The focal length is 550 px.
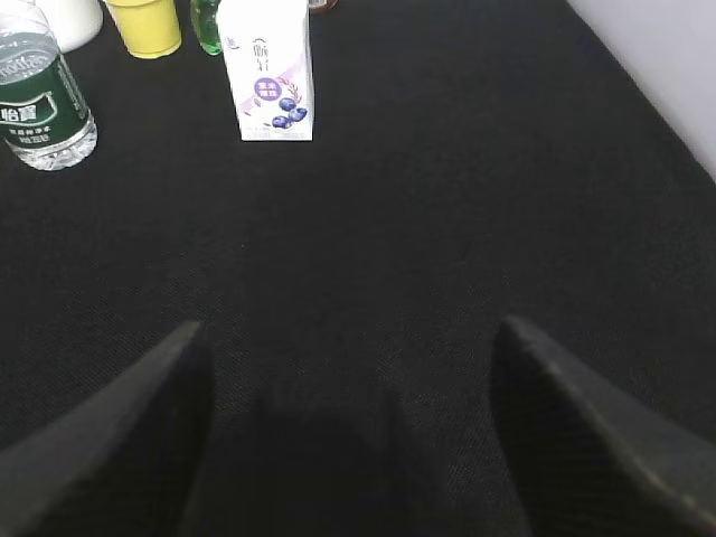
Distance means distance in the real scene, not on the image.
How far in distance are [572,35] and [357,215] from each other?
26.4cm

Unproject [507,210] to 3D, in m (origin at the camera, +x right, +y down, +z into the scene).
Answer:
(0.092, -0.023, 0.343)

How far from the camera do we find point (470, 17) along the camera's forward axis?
0.48 meters

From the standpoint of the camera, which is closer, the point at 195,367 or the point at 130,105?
the point at 195,367

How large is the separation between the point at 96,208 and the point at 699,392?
355 millimetres

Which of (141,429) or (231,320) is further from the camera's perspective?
(231,320)

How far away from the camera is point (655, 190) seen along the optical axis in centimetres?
35.1

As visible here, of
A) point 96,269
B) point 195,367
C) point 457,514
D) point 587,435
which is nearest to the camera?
point 587,435

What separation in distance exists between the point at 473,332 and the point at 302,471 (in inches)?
4.38

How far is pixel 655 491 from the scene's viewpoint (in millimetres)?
62

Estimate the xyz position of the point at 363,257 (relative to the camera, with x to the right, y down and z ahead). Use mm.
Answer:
(1, 6, 322)

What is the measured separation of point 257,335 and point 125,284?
0.09 meters

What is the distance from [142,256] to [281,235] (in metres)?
0.08

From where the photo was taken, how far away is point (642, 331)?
0.955ft

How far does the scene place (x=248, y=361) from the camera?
283mm

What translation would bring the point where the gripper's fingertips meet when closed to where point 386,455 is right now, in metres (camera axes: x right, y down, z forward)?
(0.013, 0.070, 0.133)

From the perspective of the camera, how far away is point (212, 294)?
0.31m

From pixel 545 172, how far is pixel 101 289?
0.28 m

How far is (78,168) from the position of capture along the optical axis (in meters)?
0.37

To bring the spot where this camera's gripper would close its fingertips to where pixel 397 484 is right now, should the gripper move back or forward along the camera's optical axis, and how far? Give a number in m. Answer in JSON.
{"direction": "forward", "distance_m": 0.125}

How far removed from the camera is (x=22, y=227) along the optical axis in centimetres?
34.0

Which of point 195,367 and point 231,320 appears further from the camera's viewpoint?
point 231,320

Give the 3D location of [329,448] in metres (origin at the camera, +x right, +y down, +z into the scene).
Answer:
(-0.014, 0.093, 0.256)

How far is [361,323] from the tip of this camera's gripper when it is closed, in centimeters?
17.5

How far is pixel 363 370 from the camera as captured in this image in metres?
0.28

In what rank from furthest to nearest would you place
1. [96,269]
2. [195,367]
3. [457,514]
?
[96,269] > [457,514] > [195,367]

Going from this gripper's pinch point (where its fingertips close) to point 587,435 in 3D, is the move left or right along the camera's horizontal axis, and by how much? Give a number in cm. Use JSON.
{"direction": "right", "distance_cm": 3.4}
